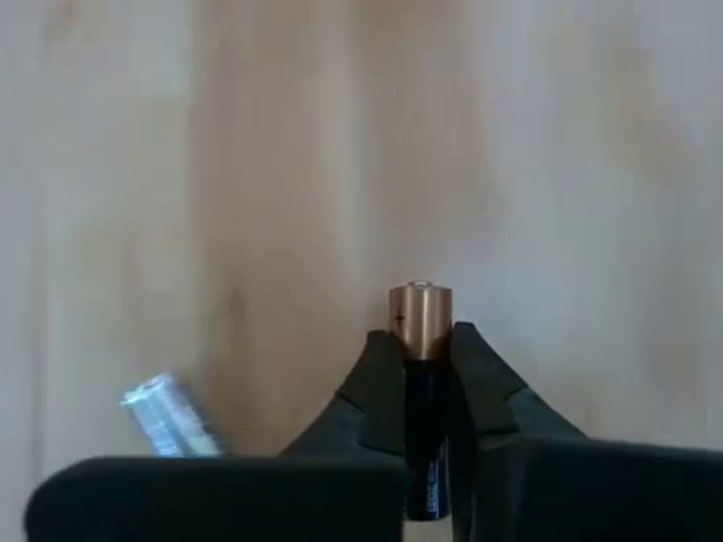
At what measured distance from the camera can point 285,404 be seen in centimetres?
12.2

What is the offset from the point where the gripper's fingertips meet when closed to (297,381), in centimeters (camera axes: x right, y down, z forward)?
(-2.5, 0.8, 1.4)

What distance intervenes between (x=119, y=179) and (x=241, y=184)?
0.034 m

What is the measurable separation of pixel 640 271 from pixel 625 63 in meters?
0.058

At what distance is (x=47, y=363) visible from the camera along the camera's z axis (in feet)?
0.411

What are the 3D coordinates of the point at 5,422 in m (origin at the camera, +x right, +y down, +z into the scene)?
(-0.093, 0.039, 0.123)

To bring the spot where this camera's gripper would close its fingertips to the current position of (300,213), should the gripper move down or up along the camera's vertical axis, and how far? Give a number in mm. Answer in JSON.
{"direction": "up", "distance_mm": 35}

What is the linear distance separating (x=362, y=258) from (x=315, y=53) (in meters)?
0.061

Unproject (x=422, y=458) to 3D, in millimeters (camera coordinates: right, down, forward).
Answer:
(10, 32, 83)

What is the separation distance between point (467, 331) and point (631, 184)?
0.066 m

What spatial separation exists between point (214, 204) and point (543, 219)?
0.088 meters

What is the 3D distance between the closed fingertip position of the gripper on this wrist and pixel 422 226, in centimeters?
3.8

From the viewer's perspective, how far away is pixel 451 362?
0.291 ft

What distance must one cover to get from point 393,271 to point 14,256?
104mm

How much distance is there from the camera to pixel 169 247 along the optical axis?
13.0cm

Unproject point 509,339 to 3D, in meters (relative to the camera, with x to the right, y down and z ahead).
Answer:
(0.037, 0.017, 0.124)

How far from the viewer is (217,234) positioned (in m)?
0.130

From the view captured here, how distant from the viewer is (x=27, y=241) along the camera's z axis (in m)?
0.131

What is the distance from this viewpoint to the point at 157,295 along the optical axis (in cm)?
12.8

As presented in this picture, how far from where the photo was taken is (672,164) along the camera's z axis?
0.427ft

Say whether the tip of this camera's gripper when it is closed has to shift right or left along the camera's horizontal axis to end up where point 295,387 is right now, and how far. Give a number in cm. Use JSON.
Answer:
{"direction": "left", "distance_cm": 2.5}

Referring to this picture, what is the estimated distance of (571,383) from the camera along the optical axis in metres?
0.122
